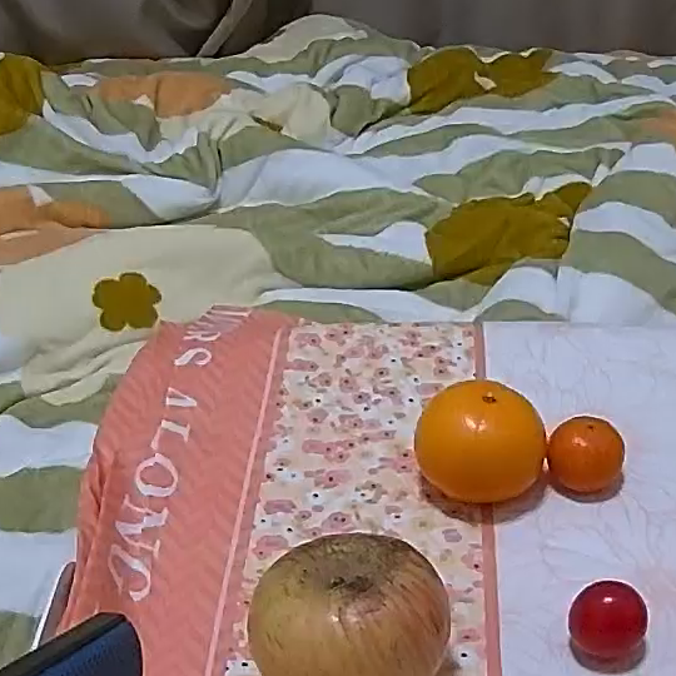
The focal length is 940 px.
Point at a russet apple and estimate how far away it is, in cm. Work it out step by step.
Position in the image: (348, 627)
Edges: (247, 629), (451, 629)
Size in the image = 451 - 247 = 204 px
Actual size ≈ 7.1 cm
Depth = focal length × actual size / size in the image = 940 × 7.1 / 204 = 32.7 cm
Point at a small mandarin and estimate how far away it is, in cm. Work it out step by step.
Position in the image: (585, 455)
Edges: (585, 416), (585, 498)
Size in the image = 498 - 416 = 82 px
Actual size ≈ 3.8 cm
Depth = focal length × actual size / size in the image = 940 × 3.8 / 82 = 43.6 cm
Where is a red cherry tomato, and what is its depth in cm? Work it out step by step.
Position in the image: (607, 619)
Edges: (607, 580), (607, 661)
Size in the image = 661 - 580 = 81 px
Actual size ≈ 3.2 cm
Depth = focal length × actual size / size in the image = 940 × 3.2 / 81 = 37.1 cm
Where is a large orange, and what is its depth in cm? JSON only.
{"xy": [480, 440], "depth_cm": 40.7}
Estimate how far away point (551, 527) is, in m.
0.419
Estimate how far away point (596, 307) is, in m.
0.810
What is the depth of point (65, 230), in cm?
92.8
